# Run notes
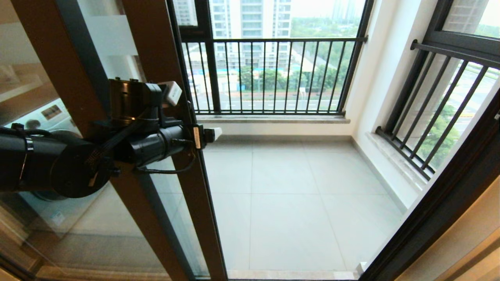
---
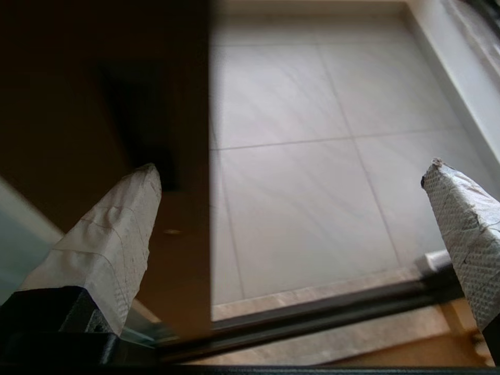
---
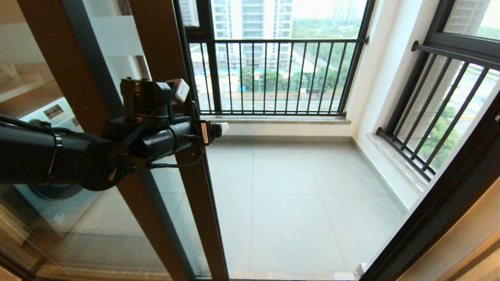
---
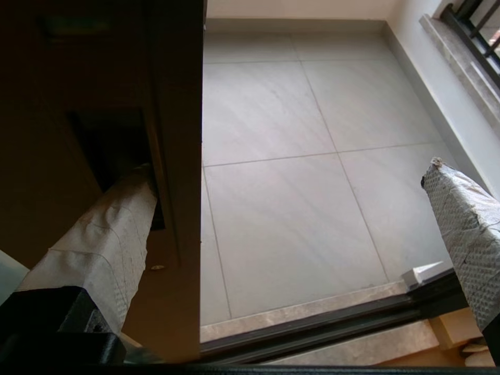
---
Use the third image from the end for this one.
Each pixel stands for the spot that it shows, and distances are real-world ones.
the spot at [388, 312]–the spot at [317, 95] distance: 3.2 feet
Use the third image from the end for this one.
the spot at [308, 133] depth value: 4.8 feet
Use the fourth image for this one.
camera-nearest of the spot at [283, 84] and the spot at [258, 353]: the spot at [258, 353]
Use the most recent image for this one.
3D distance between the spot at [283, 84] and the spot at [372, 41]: 2.3 feet
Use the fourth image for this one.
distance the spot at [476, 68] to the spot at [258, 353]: 4.9 feet
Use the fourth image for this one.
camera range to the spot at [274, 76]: 5.5 feet
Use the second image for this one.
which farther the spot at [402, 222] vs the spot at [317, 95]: the spot at [317, 95]
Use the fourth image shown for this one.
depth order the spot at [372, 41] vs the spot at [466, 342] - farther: the spot at [372, 41]
